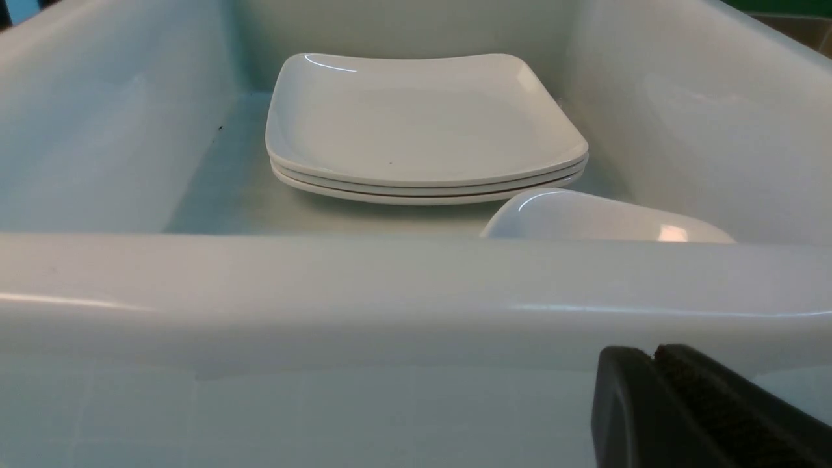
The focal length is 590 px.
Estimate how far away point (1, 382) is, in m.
0.14
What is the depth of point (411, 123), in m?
0.49
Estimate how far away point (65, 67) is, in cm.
29.3
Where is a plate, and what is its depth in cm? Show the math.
Position in the image: (437, 122)
Endpoints: (268, 120), (569, 121)
Span in the image = sqrt((569 - 268)**2 + (121 - 120)**2) = 301 px
Real span ~ 23.9 cm
Distance from the camera = focal length * real span / span in the image = 590 * 23.9 / 301 = 46.8 cm
